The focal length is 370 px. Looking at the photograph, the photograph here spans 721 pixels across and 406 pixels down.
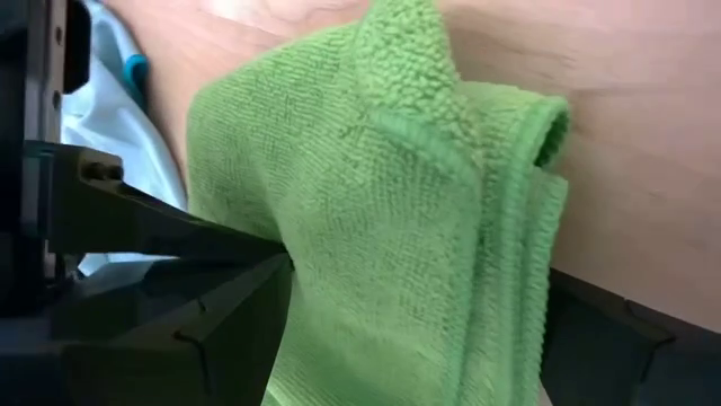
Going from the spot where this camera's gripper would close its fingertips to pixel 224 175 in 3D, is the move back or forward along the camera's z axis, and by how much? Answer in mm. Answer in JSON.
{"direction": "forward", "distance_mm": 22}

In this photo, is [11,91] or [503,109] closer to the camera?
[503,109]

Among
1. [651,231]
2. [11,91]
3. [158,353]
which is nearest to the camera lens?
[158,353]

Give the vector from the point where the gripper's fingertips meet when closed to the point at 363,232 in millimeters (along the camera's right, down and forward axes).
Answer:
(-10, -12, -17)

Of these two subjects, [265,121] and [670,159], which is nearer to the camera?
[670,159]

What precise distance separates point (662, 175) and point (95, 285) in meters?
0.151

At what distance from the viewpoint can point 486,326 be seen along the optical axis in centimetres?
8.0

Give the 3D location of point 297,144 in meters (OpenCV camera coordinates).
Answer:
(-0.018, -0.017, 0.103)

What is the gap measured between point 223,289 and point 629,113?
0.088 m

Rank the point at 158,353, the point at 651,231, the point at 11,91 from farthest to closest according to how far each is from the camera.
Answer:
the point at 11,91 > the point at 651,231 > the point at 158,353

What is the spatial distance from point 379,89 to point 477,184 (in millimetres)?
29

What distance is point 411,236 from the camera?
8.4 centimetres

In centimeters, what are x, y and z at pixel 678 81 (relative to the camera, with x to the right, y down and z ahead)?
(5.4, -2.1, 6.1)

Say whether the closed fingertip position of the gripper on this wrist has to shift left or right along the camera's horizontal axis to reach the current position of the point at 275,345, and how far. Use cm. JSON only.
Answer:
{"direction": "left", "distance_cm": 3.2}

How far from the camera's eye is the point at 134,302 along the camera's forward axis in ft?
0.368

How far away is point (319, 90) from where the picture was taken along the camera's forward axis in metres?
0.096

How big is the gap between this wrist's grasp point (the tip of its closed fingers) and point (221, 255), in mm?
59

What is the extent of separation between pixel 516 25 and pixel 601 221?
45mm

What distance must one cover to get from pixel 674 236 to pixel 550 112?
0.033 meters

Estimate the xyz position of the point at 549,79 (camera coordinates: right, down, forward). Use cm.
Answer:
(3.9, -2.6, 7.4)

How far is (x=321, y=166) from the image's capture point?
9.6 cm

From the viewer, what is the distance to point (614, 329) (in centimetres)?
6.5

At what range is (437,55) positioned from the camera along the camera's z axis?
74mm

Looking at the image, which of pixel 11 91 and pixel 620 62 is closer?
pixel 620 62

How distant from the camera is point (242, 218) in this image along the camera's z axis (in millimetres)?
135

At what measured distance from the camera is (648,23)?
62 millimetres
